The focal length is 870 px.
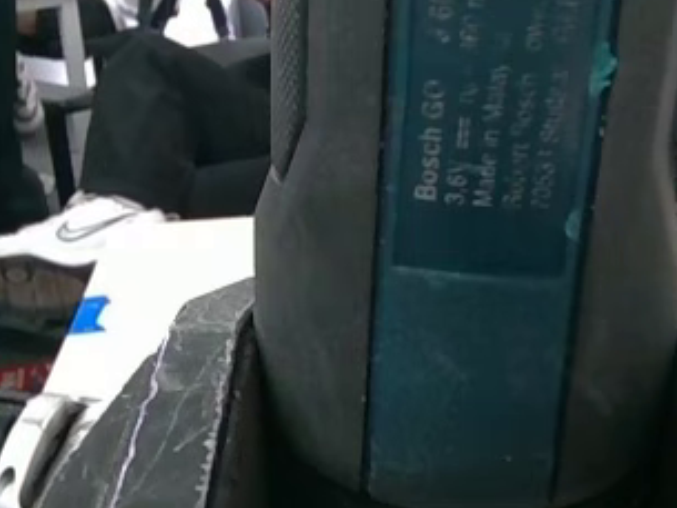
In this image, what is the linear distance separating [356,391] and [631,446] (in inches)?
0.95

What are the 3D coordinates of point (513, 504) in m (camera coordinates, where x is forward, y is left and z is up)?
(0.070, -0.014, -0.020)

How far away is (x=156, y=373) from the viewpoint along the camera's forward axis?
0.07 m

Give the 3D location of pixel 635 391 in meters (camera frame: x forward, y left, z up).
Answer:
(0.070, -0.024, -0.011)

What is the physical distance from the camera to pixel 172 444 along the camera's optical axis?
64 millimetres

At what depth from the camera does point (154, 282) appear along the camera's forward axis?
56.1 centimetres

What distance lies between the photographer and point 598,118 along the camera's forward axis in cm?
5.9

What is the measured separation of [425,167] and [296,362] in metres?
0.02

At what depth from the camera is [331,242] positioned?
6.5 cm

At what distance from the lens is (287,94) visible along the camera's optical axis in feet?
0.21

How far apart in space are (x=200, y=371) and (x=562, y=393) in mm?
28

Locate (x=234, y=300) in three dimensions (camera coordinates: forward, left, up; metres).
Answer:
(0.080, 0.009, -0.004)

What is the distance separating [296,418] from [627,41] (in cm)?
4.0

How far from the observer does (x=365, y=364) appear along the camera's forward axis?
0.07 metres

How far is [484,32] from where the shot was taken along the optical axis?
0.06 metres

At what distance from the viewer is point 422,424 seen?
0.07 meters

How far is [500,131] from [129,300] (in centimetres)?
50.3
